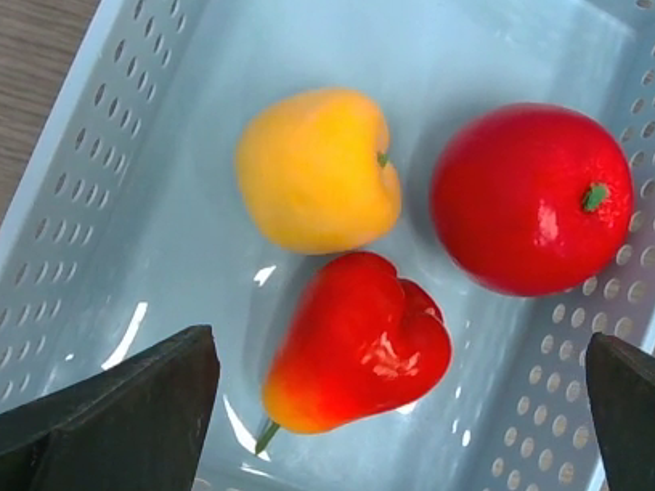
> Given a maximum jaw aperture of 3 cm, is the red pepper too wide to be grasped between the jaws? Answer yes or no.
yes
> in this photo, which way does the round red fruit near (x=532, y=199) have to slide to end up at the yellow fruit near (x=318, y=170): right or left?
left
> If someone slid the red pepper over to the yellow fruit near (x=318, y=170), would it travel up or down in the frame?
up
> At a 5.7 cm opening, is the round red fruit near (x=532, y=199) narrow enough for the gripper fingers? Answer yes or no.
no
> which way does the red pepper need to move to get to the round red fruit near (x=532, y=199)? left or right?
right
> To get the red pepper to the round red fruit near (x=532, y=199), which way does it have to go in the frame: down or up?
up
